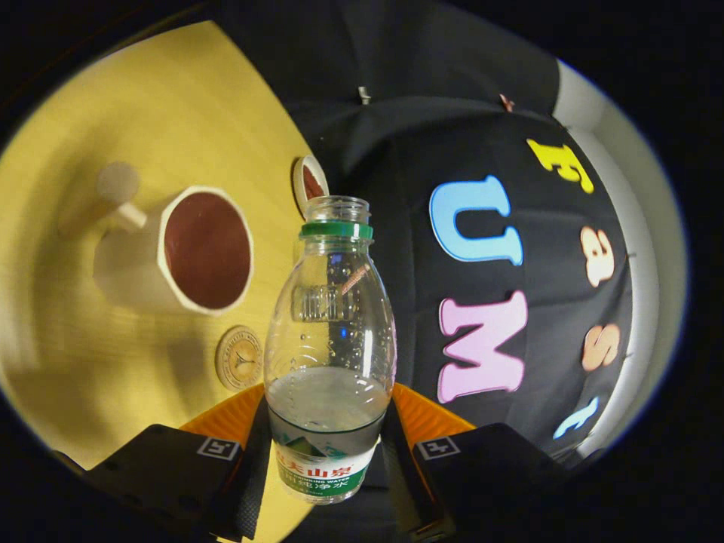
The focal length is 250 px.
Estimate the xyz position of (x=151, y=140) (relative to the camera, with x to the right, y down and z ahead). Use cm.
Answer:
(-21.9, -17.1, 15.4)

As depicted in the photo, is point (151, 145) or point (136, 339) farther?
point (151, 145)

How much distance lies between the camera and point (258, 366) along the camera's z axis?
300 millimetres

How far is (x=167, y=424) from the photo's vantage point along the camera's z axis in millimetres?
129

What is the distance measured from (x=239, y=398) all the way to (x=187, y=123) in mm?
361

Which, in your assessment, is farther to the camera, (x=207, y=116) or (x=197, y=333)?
(x=207, y=116)

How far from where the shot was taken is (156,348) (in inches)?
6.12

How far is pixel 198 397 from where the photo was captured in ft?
0.608

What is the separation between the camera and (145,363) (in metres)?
0.137

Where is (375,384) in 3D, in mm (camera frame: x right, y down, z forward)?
(7, 54, 94)

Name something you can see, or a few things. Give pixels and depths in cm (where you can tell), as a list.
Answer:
- round wooden coaster (239,357): 26.7 cm
- clear plastic bottle (329,332)
- yellow wooden table (67,354)

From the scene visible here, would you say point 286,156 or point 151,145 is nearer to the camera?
point 151,145

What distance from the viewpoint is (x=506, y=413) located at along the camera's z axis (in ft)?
1.829

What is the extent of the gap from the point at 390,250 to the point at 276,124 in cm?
51.0

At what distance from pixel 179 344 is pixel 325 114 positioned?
1036mm

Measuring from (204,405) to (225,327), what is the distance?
115 millimetres

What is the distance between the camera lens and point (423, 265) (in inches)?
27.25

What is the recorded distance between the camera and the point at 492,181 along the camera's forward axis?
2.350ft
